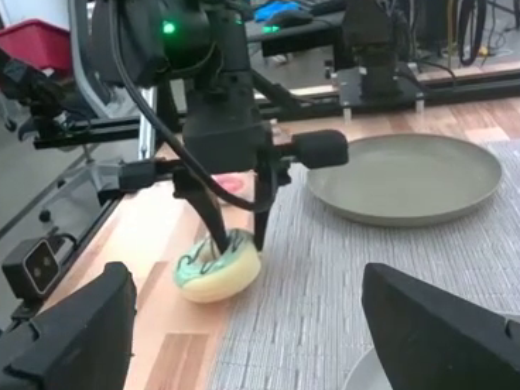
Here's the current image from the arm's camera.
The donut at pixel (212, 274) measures 7.6 cm across.
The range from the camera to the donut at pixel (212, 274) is 39.1 cm.
